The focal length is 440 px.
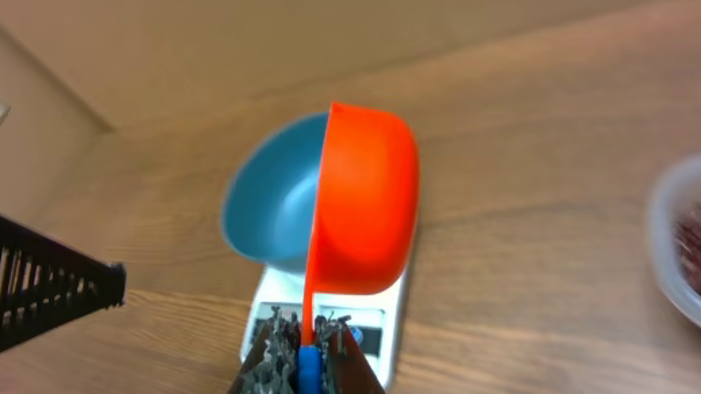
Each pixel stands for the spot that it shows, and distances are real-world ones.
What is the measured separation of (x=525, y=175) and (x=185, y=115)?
0.67 meters

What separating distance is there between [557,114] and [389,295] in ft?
0.81

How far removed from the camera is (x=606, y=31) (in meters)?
0.48

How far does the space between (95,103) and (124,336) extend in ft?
1.96

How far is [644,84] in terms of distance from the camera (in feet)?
1.39

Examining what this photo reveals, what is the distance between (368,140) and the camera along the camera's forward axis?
0.366ft

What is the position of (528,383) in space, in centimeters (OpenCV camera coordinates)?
(12.3, 13.0, 31.9)

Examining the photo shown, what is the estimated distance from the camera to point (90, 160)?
37.12 inches

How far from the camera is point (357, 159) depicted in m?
0.11

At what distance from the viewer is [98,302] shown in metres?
0.21

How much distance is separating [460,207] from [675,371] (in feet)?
0.65

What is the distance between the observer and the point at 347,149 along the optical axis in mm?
109

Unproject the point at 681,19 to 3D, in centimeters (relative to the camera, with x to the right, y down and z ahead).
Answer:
(32.6, -17.6, 45.0)

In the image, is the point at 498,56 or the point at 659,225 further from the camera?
the point at 498,56

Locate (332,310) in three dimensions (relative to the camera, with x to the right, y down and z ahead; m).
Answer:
(-0.017, 0.102, 0.399)

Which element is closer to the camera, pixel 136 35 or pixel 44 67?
pixel 136 35

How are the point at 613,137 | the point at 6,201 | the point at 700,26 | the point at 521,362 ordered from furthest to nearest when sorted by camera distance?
1. the point at 6,201
2. the point at 700,26
3. the point at 613,137
4. the point at 521,362

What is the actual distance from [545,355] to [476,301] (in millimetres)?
64

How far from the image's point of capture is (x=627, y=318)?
317 mm

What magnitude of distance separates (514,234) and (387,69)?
0.33m

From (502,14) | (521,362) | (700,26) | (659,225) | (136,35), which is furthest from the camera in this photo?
(136,35)

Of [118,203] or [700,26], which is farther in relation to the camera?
[118,203]

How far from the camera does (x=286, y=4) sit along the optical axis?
59.3 cm
